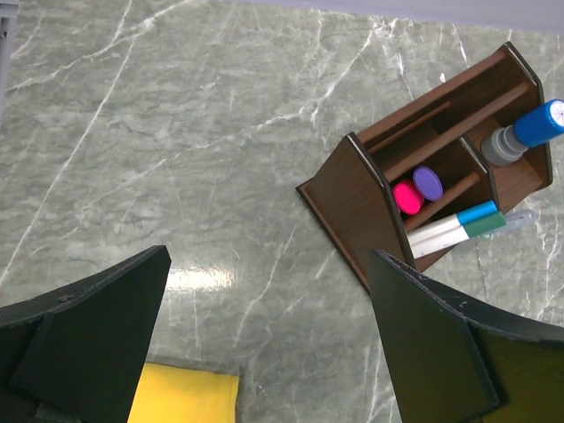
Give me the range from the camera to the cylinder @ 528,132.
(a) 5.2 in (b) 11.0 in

(b)

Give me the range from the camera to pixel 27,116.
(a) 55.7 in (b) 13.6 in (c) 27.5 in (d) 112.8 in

(b)

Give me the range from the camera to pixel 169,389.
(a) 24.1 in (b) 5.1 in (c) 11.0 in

(c)

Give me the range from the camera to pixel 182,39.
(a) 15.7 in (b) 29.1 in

(a)

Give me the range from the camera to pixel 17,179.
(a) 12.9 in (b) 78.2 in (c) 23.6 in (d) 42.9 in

(a)

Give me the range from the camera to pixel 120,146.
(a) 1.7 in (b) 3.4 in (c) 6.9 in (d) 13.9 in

(d)

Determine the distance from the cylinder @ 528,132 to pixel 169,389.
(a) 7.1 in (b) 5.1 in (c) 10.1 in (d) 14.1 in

(d)

